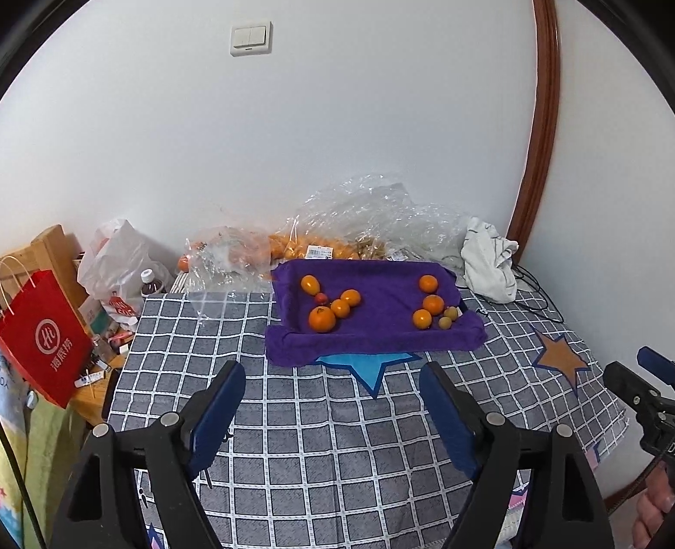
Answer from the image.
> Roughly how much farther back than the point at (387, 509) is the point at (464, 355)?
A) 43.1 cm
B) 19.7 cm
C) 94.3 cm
B
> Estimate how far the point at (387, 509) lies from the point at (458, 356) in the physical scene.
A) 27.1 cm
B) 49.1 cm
A
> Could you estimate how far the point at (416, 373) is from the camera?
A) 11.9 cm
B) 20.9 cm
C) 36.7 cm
C
